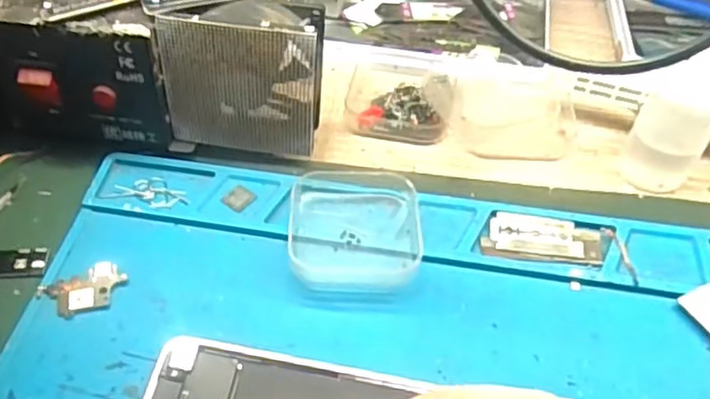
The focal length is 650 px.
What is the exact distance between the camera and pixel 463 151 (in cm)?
38.6

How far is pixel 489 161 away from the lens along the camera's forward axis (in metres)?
0.382

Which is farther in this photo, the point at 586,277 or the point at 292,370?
the point at 586,277

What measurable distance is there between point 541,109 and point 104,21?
0.834ft

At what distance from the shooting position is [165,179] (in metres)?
0.353

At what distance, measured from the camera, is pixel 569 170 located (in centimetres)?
37.8

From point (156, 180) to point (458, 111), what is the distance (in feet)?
0.597

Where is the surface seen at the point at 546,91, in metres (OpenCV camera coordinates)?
(0.114, -0.065, 0.412)

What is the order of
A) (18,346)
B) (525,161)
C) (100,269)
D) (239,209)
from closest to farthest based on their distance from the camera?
1. (18,346)
2. (100,269)
3. (239,209)
4. (525,161)

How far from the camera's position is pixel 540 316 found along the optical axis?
31.1 centimetres

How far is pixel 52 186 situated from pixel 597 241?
286 mm

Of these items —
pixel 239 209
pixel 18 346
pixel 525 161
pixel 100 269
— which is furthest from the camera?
pixel 525 161

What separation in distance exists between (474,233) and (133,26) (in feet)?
0.640

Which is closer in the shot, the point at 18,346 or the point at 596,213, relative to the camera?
the point at 18,346

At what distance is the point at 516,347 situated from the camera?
0.301 metres

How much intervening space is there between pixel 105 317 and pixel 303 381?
0.098 metres

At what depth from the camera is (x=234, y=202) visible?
343 mm

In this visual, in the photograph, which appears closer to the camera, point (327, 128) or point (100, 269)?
point (100, 269)

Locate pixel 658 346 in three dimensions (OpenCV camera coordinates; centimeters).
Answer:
(13.1, 6.4, 30.5)

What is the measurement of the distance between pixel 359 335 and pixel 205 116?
0.482ft

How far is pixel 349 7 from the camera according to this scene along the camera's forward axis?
0.467 metres

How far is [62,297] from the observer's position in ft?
0.980

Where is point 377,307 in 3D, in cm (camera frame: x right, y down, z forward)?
(1.0, 5.0, 30.9)
